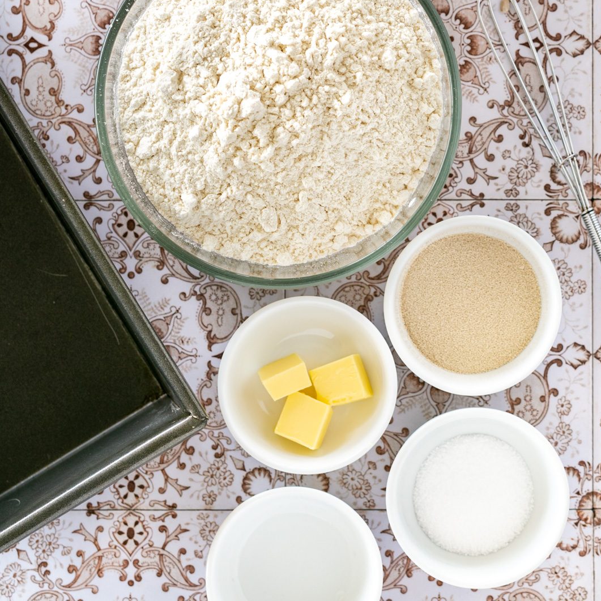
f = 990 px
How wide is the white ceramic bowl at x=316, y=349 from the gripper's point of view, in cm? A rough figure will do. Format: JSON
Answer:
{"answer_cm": 9}
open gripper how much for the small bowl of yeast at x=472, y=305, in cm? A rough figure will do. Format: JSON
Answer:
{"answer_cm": 9}
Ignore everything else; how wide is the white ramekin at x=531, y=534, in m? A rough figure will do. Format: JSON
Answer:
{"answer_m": 0.09}
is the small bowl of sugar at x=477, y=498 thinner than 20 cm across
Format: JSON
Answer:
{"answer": true}
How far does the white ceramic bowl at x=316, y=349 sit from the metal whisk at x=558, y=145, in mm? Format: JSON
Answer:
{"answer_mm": 166}
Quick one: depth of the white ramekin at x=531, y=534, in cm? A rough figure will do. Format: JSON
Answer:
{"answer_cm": 50}
